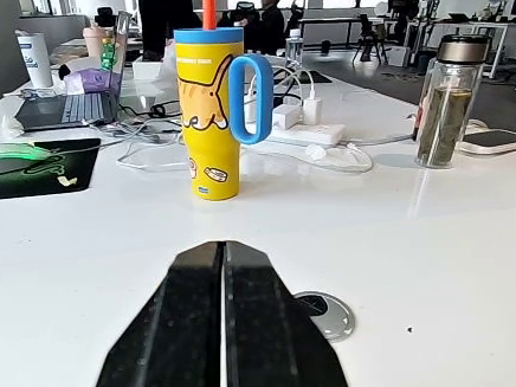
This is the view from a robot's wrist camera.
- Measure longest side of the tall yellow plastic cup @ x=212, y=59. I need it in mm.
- 205 millimetres.
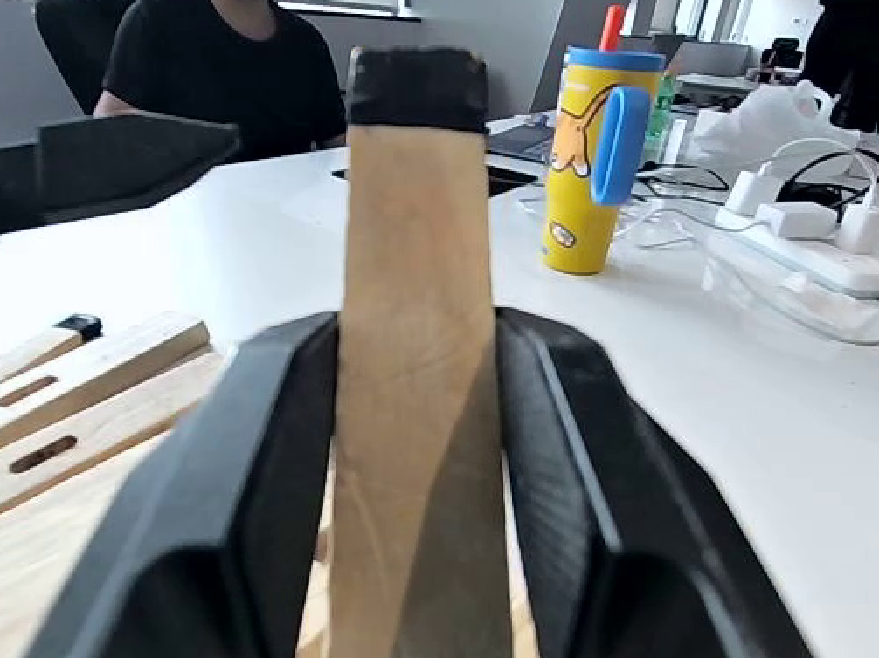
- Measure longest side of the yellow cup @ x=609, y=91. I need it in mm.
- 201 millimetres.
